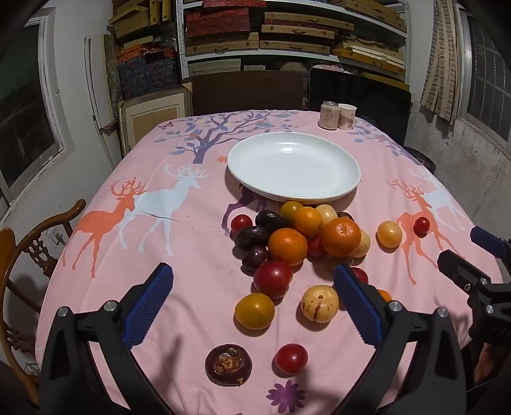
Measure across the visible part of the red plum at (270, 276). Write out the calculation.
Physical size ~ 3.7 cm
Edges: (257, 268), (288, 287)
Size in the image = sqrt((288 - 257)**2 + (287 - 268)**2) = 36 px
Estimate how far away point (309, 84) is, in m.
1.141
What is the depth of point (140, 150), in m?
0.481
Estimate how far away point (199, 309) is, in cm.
18.6
